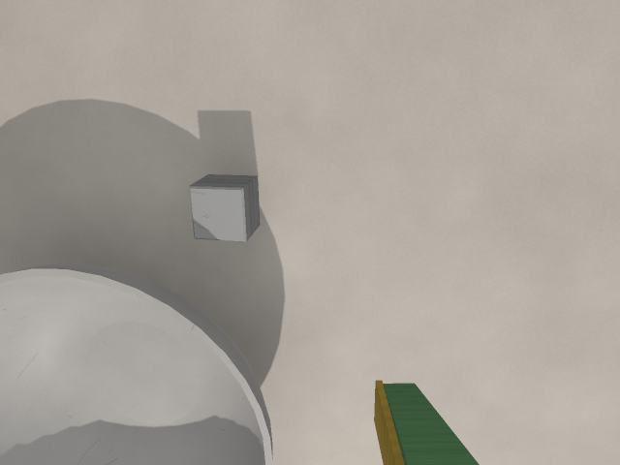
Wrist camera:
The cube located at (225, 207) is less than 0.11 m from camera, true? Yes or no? No
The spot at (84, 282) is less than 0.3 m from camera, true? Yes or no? Yes
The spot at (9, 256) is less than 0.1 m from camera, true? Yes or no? No
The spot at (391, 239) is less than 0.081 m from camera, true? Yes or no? No
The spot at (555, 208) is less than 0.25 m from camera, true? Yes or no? Yes
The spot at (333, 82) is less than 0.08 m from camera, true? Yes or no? No
